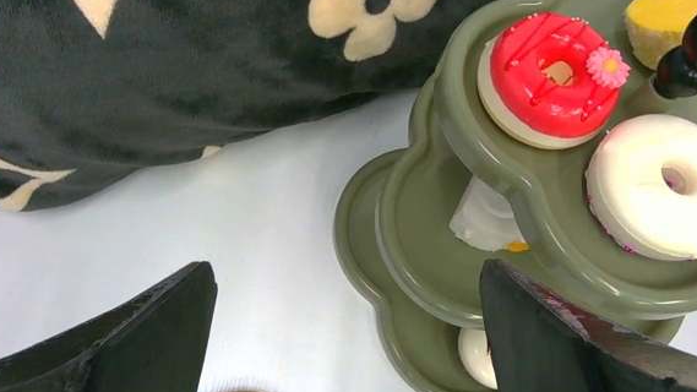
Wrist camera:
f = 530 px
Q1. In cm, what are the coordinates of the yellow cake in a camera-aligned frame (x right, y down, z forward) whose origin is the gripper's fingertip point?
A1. (15.8, -11.6, 11.8)

